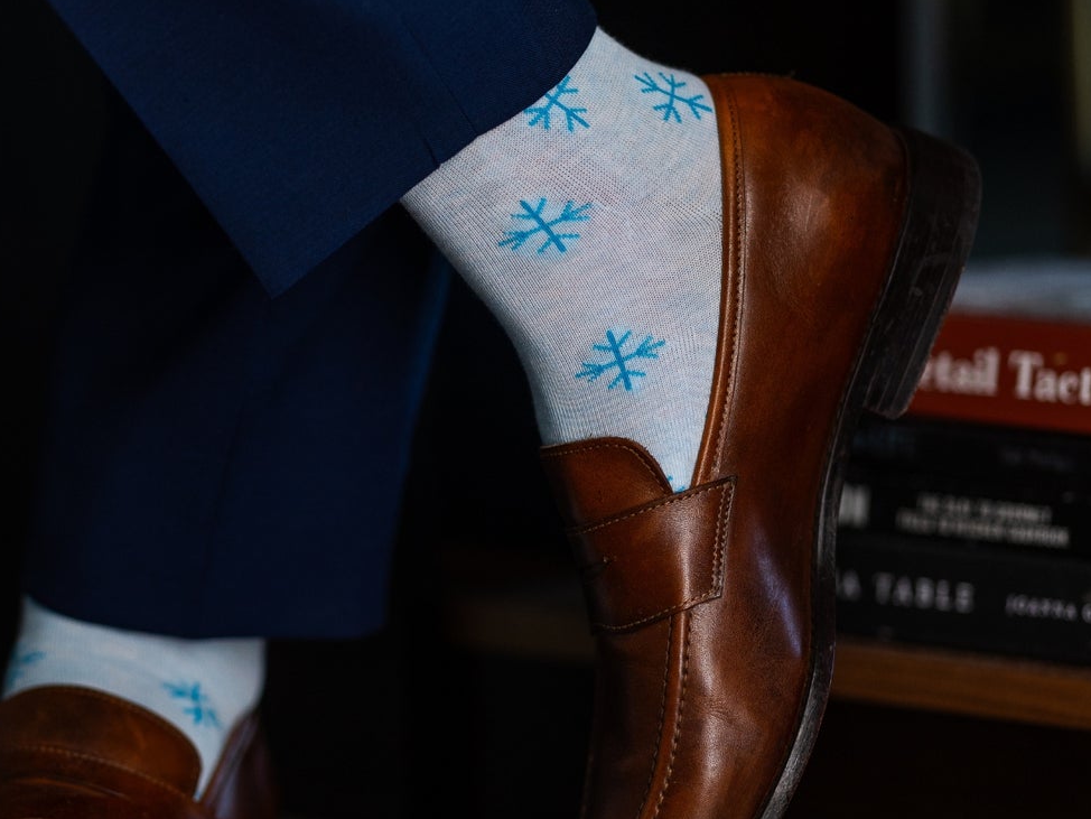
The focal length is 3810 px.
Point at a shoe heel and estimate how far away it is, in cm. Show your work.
Location: (921, 269)
Edges: (885, 415), (950, 146)
Size in the image = √((950 - 885)² + (415 - 146)²) = 277 px
True size ≈ 8.5 cm
Depth = focal length · true size / size in the image = 3810 · 8.5 / 277 = 116.9 cm
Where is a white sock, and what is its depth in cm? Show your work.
Location: (599, 250)
Edges: (599, 29), (680, 489)
Size in the image = √((680 - 599)² + (489 - 29)²) = 467 px
True size ≈ 13.7 cm
Depth = focal length · true size / size in the image = 3810 · 13.7 / 467 = 111.8 cm
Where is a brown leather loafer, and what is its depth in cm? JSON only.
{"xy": [745, 515], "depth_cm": 112.3}
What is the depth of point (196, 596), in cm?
119.0
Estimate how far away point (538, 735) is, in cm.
135.9
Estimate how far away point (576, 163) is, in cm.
109.4
